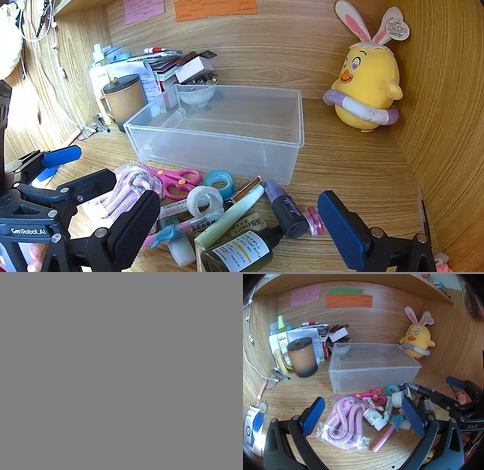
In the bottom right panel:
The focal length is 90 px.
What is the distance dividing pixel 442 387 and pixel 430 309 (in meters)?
0.412

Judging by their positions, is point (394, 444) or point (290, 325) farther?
point (290, 325)

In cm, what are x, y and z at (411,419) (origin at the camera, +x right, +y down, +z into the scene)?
(4.8, 4.8, 7.4)

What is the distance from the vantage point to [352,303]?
32.6cm

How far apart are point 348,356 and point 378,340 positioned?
0.649 feet

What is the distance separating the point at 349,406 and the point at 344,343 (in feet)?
0.725

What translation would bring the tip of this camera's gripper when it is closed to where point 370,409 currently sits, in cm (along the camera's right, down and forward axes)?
(1.4, 4.2, 4.6)

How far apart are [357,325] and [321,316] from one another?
0.567ft

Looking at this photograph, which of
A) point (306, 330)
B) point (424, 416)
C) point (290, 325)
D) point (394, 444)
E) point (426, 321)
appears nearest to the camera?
point (424, 416)

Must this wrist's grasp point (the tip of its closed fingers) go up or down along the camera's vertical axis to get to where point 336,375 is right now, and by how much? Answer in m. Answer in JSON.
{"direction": "up", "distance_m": 0.027}

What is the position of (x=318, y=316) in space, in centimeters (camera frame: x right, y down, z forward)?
(-20.0, -24.5, 32.5)

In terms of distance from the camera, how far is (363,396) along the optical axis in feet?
0.752

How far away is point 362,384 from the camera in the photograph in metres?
0.240

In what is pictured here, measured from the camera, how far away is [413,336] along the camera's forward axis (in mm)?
375

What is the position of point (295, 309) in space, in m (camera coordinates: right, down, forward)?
(-0.308, -0.282, 0.262)

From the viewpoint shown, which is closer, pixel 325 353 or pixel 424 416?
pixel 424 416

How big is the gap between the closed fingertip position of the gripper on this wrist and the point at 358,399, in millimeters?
96

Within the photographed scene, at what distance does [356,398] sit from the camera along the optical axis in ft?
0.669

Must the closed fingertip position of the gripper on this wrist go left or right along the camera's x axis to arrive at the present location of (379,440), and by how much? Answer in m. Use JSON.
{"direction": "right", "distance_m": 0.032}

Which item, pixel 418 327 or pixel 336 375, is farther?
pixel 418 327

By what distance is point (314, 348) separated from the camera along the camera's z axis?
0.306 metres

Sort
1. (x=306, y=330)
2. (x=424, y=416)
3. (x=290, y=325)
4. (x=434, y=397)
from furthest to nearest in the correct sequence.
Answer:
(x=290, y=325) → (x=306, y=330) → (x=434, y=397) → (x=424, y=416)

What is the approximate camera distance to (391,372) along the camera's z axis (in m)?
0.229

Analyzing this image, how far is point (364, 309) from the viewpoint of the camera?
355 mm

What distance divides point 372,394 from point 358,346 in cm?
18.5

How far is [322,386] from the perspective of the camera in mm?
251

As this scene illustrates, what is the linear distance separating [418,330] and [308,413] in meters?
0.480
